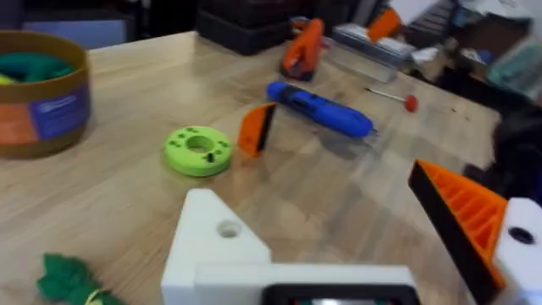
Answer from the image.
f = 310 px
**Question:** What does the blue screwdriver measure across in centimetres? A rough figure will do.
**Answer:** 4 centimeters

**Question:** What is the longest dimension of the blue screwdriver in centimetres? A rough figure will do.
**Answer:** 20 centimeters

**Question:** Judging from the image, how far is the bucket at pixel (44,106) from the blue screwdriver at pixel (332,114) in centimetres? A rough figure will do.
**Answer:** 41 centimeters

